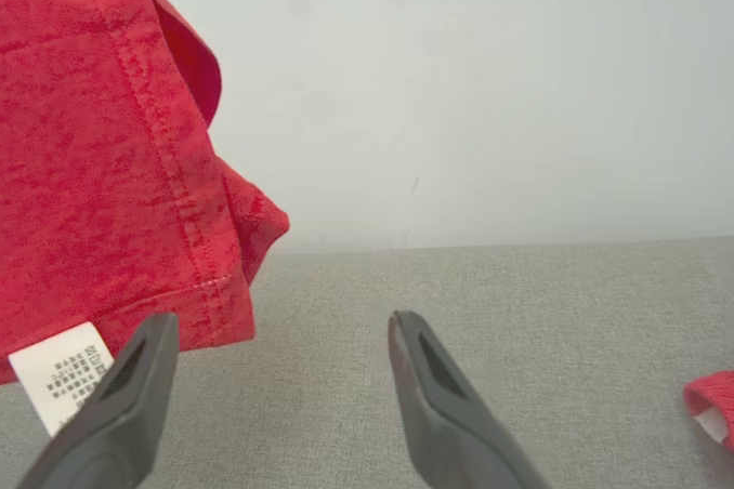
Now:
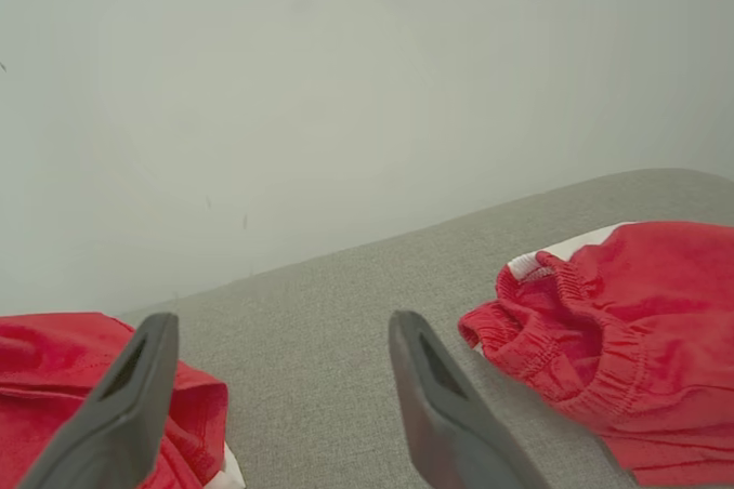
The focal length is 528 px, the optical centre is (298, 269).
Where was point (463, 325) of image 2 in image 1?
[696, 392]
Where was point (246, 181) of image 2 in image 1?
[429, 144]
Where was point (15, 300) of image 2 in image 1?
hidden
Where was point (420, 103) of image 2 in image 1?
[653, 98]
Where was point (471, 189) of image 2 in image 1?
[679, 206]
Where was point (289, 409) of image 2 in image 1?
hidden
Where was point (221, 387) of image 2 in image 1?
hidden
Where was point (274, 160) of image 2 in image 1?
[466, 128]
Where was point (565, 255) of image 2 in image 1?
out of view
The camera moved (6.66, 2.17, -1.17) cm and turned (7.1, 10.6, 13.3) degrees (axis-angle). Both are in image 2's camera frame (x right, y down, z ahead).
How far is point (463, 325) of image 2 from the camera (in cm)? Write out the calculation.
Same point in image 1: (696, 392)
Lens distortion: too large to triangulate
Depth by eye ≈ 29.1 cm
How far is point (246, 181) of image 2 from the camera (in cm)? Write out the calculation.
Same point in image 1: (429, 144)
Lens distortion: small
With the camera's turn undone = (429, 144) rotated by (-7.1, -10.6, -13.3) degrees = (305, 199)
Shift in x = 305 − 246 = 59 px
Pixels from centre = 305 − 298 = 7 px
Depth = (focal length × move right − pixels from centre × move ahead) ÷ shift = (528 × 6.66 − 7 × (-1.17)) ÷ 59 = (3516.48 − (-8.19)) ÷ 59 = 3524.67 ÷ 59 = 59.7 cm
